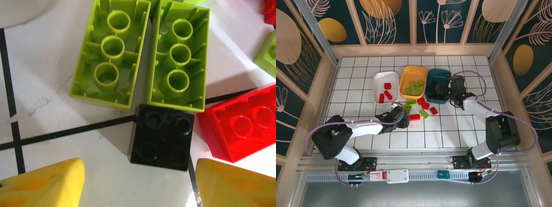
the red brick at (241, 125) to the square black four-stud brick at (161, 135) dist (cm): 4.8
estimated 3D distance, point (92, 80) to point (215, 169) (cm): 8.4
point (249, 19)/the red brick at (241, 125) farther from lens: point (249, 19)
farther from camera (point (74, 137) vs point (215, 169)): point (74, 137)
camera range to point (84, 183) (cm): 10.1
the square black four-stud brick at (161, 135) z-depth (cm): 9.0
